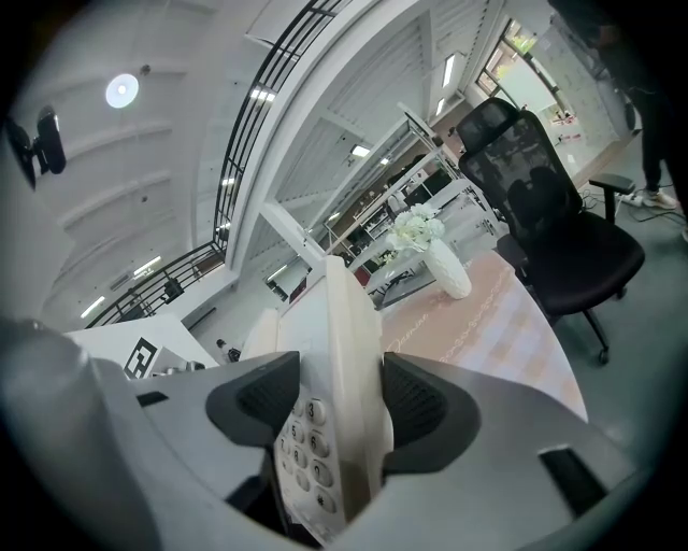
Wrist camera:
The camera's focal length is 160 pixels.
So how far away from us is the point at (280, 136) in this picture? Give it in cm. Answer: About 149.2 cm.
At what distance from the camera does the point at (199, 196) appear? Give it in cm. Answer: About 414.0 cm.
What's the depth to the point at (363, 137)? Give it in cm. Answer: About 262.4 cm.
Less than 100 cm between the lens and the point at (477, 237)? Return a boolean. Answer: False
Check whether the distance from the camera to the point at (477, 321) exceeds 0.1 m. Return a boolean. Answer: True
